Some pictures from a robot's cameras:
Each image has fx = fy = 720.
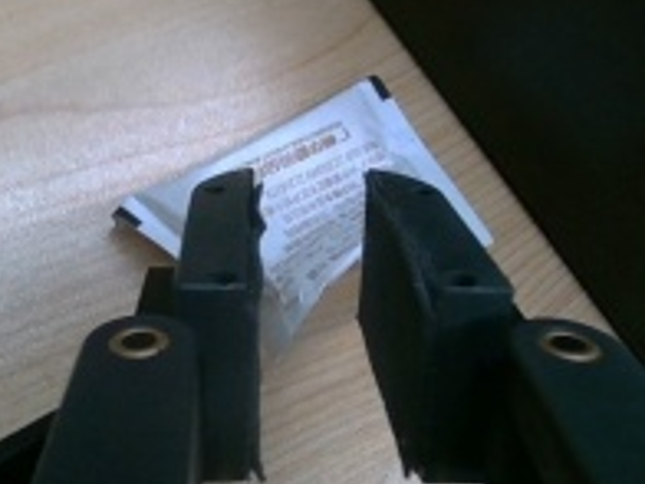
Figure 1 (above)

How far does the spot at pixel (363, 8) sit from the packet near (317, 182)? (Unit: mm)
54 millimeters
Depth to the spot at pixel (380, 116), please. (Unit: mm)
155 millimeters
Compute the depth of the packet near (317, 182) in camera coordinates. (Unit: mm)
143 millimeters
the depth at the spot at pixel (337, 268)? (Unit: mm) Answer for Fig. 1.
116 millimeters
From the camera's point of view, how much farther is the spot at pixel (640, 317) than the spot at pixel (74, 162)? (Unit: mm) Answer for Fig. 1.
24 millimeters
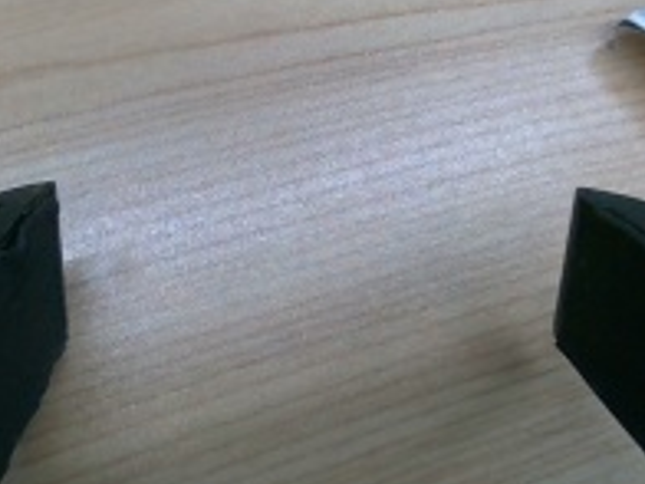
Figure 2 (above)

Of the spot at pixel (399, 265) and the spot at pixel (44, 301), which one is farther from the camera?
the spot at pixel (399, 265)
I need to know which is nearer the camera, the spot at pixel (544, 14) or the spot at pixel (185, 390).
the spot at pixel (185, 390)
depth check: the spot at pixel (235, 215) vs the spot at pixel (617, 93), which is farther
the spot at pixel (617, 93)
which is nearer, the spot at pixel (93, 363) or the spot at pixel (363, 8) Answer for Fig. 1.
the spot at pixel (93, 363)
